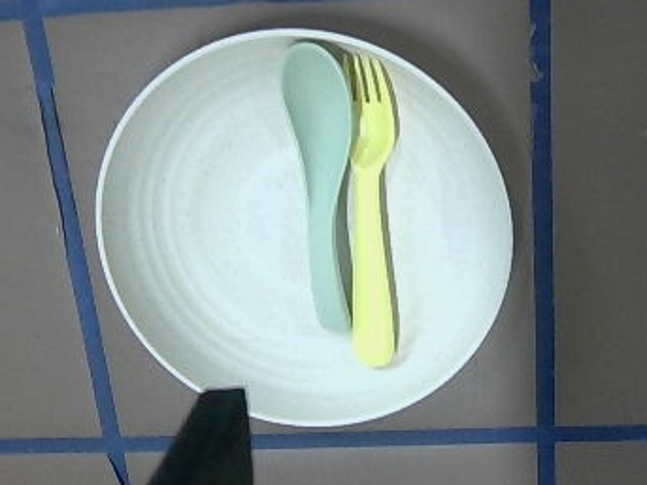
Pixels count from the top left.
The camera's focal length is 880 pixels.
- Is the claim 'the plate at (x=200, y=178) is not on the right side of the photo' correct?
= yes
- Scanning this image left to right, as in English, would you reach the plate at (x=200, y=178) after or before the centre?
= before
